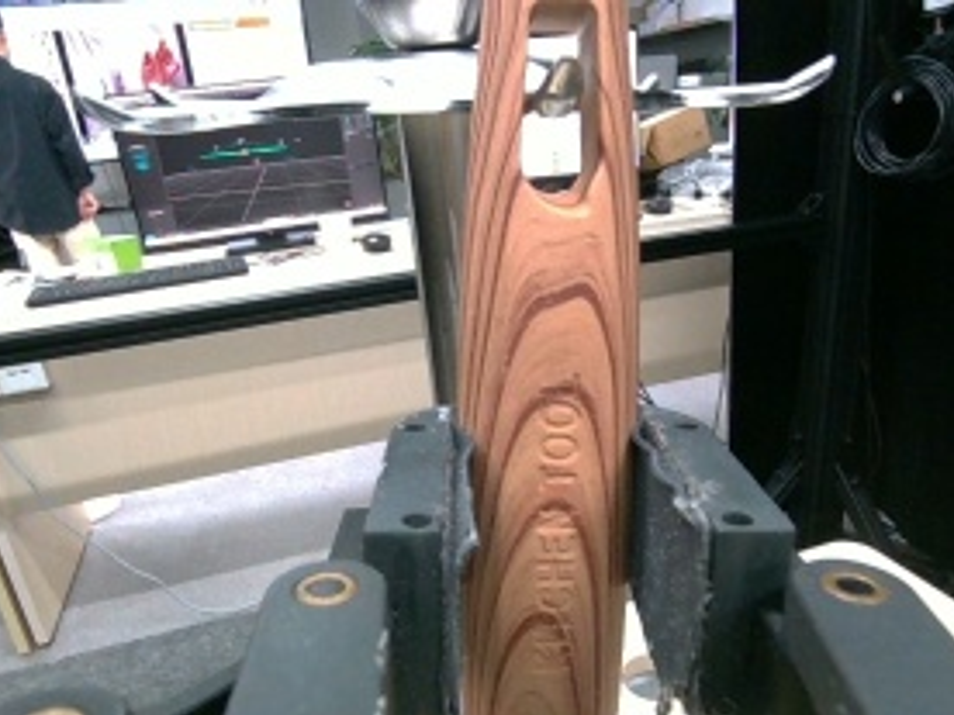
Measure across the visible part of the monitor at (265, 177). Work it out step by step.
True span ~ 54.9 cm
Opposite edges: (130, 192), (377, 165)
Span in the image = sqrt((377 - 130)**2 + (192 - 165)**2) = 248 px
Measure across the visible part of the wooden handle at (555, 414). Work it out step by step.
True span ~ 2.2 cm
Opposite edges: (461, 414), (634, 414)
Span in the image = 634 - 461 = 173 px
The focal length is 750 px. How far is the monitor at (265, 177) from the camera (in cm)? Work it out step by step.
Depth = focal length * true span / span in the image = 750 * 54.9 / 248 = 166.0 cm
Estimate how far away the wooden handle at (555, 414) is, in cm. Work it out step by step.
Depth = focal length * true span / span in the image = 750 * 2.2 / 173 = 9.5 cm
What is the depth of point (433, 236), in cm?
14.9
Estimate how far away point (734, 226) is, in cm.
126.6
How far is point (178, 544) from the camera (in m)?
1.871
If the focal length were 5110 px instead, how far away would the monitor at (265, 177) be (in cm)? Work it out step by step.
Depth = focal length * true span / span in the image = 5110 * 54.9 / 248 = 1131.2 cm
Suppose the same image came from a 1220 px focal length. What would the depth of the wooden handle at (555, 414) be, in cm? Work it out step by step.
Depth = focal length * true span / span in the image = 1220 * 2.2 / 173 = 15.5 cm
